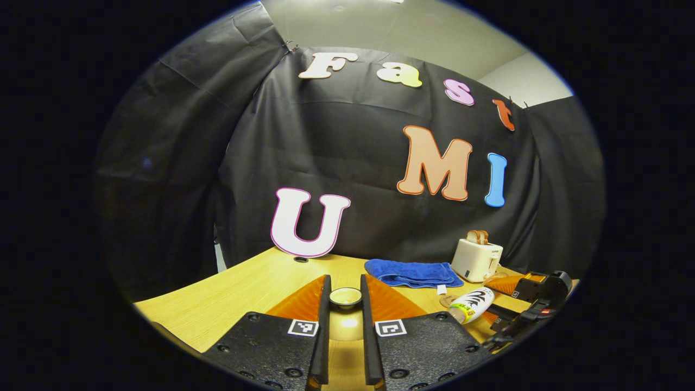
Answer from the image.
> Could you estimate how far the spot at <339, 193> is from the camera (m)? Roughly is fine.
about 0.67 m
> What's the camera depth reading for the spot at <250, 193> (m)? Roughly is fine.
about 0.58 m
> Estimate the distance between the camera and the spot at <463, 165>. (in m) Roughly is fine.
about 0.61 m
